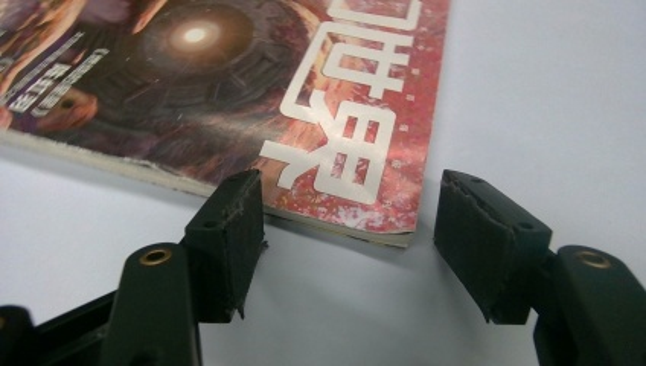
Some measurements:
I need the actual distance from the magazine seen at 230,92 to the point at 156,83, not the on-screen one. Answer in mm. Straight line: 28 mm.
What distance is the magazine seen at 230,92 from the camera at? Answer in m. 0.119 m or so.
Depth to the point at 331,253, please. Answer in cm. Roughly 10.4 cm from the viewpoint.
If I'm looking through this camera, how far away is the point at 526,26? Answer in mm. I'd estimate 156 mm.
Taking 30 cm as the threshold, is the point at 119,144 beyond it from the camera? No
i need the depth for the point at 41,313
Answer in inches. The point at 41,313 sits about 3.4 in away.
